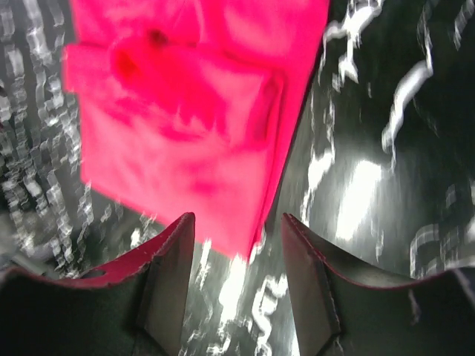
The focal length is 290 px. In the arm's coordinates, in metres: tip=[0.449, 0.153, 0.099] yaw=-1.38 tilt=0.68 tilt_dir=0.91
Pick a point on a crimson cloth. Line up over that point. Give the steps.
Crimson cloth: at (188, 85)
Spot straight below the gripper: (292, 169)
Error right in the image ~ -0.073 m
Error up in the image ~ 0.060 m
Image right, in the arm's axes = (cos(yaw), sin(yaw)) = (cos(-1.38), sin(-1.38)) = (0.190, -0.982)
Image up, in the arm's axes = (-sin(yaw), cos(yaw)) = (0.982, 0.190)
Move = error right * image right + error up * image up = -0.073 * (0.190, -0.982) + 0.060 * (0.982, 0.190) = (0.045, 0.083) m
Goal = tip + move = (0.449, 0.153) + (0.045, 0.083) = (0.494, 0.236) m
Distance to move = sqrt(0.045**2 + 0.083**2) = 0.094 m
Lined up before the move (within 0.02 m)? 0.094 >= 0.02, so no
